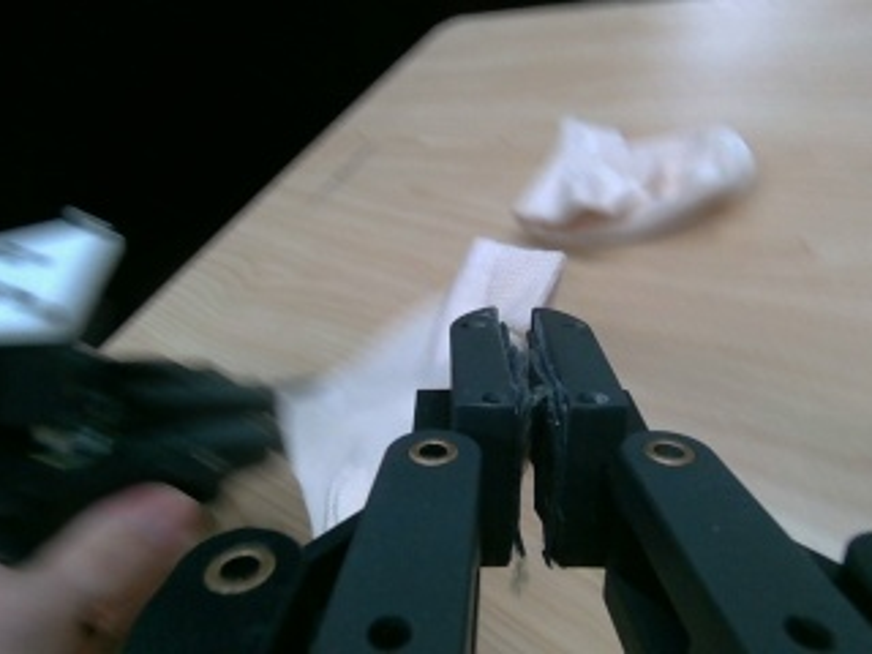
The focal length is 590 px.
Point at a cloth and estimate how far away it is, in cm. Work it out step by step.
Position in the image: (619, 189)
Edges: (531, 180), (741, 192)
Apparent span = √((741 - 531)² + (192 - 180)²) = 210 px
Real span ≈ 10.8 cm
Depth = focal length · real span / apparent span = 590 · 10.8 / 210 = 30.3 cm
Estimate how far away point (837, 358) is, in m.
0.220
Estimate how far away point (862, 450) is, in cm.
19.7
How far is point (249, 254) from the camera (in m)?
0.452
